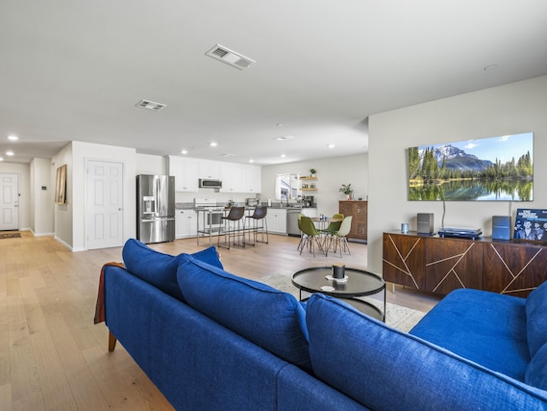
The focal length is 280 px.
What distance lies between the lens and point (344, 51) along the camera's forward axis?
2.37 m

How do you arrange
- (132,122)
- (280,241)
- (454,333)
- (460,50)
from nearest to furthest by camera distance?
1. (454,333)
2. (460,50)
3. (132,122)
4. (280,241)

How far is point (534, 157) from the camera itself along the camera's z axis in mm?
2745

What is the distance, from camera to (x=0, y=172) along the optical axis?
9.42m

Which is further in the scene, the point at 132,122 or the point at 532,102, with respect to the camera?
the point at 132,122

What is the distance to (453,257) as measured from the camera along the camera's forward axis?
2906 millimetres

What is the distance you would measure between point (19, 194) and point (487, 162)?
12.7m

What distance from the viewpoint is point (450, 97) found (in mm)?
3292

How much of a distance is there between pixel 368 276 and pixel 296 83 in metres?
2.09

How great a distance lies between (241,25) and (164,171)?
674 centimetres

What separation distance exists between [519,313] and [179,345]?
1.90 metres

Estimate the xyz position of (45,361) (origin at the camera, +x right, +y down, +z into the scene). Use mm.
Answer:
(-1574, 1080, 2043)

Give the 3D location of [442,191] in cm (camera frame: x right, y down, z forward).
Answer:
(207, -18, 336)

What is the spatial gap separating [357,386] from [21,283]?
469 cm

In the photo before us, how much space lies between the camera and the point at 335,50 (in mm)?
2362

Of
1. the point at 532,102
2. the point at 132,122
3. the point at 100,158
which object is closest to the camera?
the point at 532,102

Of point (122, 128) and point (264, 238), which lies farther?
point (264, 238)

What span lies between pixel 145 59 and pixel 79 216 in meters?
4.85

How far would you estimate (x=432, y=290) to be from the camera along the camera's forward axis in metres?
3.05

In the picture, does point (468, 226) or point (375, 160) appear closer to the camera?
point (468, 226)

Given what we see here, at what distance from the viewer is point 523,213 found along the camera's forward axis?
9.12 feet

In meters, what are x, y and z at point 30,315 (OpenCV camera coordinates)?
(-2.30, 1.04, 2.81)

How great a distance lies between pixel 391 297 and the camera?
3215 mm
